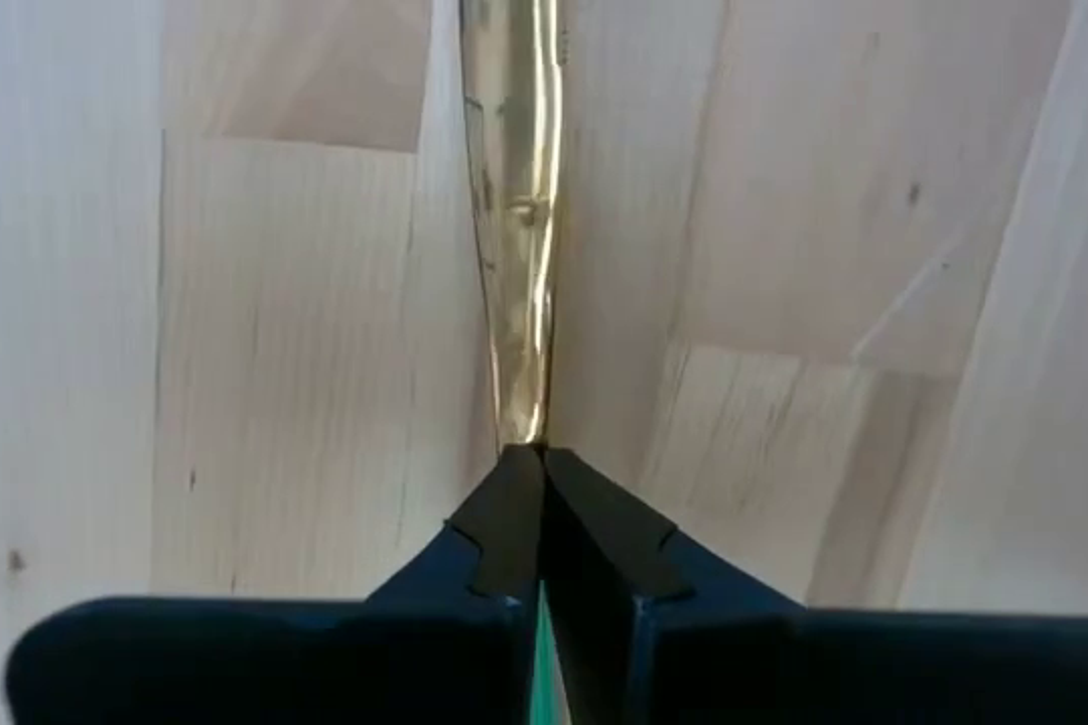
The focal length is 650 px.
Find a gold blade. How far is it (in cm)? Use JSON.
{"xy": [530, 51], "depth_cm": 10.6}
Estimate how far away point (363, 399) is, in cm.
12.1
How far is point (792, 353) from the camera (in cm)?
10.8
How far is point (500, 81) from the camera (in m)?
0.107
